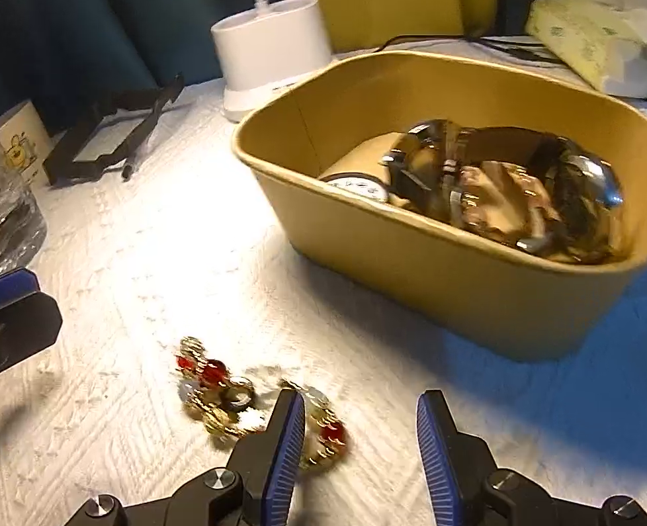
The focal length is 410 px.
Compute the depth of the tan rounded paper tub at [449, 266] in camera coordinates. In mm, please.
Approx. 107 millimetres
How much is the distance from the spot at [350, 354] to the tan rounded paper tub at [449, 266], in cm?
Approx. 5.3 centimetres
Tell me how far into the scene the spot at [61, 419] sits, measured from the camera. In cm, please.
Approx. 14.8 centimetres
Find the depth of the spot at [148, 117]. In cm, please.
Approx. 28.2 centimetres
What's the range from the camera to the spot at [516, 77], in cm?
Approx. 15.9 centimetres
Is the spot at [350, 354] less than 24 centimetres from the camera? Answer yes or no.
Yes
